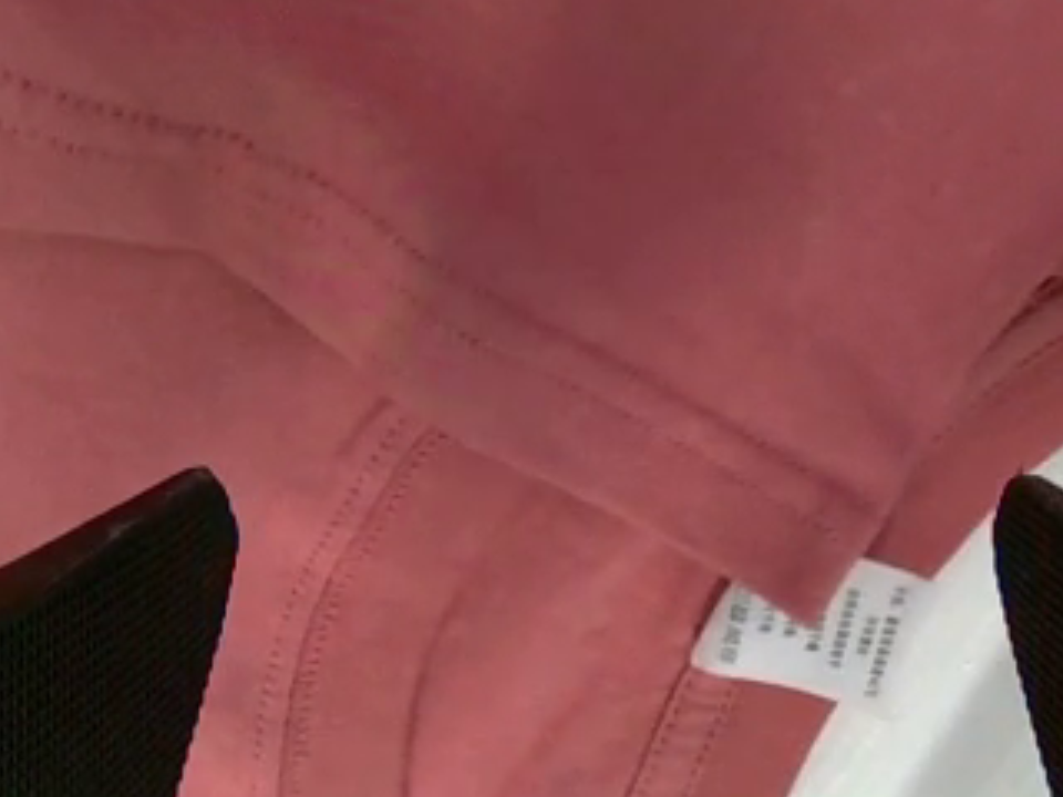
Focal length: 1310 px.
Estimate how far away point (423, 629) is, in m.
0.207
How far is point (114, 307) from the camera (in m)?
0.179
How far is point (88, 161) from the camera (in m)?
0.167
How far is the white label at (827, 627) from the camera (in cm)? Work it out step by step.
Real span ≈ 3.4 cm
Opposite edges: (721, 601), (905, 647)
Span in the image = √((905 − 721)² + (647 − 601)²) = 190 px
Distance from the camera = focal length × real span ÷ span in the image = 1310 × 3.4 ÷ 190 = 23.4 cm
